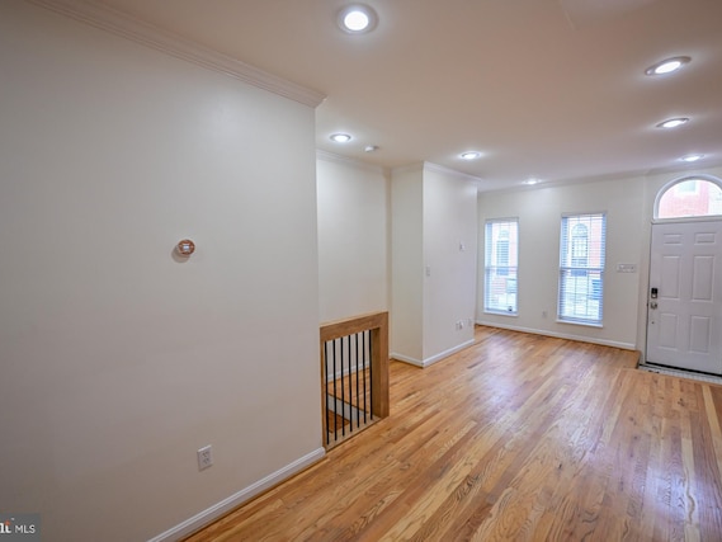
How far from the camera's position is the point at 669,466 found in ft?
7.39

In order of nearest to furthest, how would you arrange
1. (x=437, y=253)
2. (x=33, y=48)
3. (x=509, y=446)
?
(x=33, y=48) < (x=509, y=446) < (x=437, y=253)

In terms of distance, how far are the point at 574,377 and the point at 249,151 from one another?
4176mm

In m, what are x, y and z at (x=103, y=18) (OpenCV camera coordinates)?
(-1.12, -1.10, 1.40)

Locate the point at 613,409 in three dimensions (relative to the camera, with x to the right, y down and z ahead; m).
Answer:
(2.37, 1.30, 3.06)

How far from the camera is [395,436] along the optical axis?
268 centimetres

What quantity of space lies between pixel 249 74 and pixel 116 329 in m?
1.54

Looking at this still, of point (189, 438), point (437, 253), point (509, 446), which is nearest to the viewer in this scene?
point (189, 438)

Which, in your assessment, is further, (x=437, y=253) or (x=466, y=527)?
(x=437, y=253)

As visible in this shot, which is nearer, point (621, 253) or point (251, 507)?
point (251, 507)

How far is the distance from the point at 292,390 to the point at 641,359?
518 cm

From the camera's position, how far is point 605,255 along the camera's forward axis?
498cm

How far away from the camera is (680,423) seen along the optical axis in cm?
280

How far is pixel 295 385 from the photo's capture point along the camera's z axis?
7.15 feet

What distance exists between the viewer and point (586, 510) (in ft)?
6.17

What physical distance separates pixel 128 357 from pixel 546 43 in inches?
101

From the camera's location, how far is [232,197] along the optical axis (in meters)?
1.84

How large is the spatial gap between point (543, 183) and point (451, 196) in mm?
2104

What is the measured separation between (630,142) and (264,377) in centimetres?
402

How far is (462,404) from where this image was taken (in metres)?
3.18

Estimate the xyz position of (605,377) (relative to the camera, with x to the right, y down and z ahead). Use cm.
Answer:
(286, 124, 381)

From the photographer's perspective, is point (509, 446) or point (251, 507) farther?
point (509, 446)

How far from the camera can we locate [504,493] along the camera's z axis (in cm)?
202
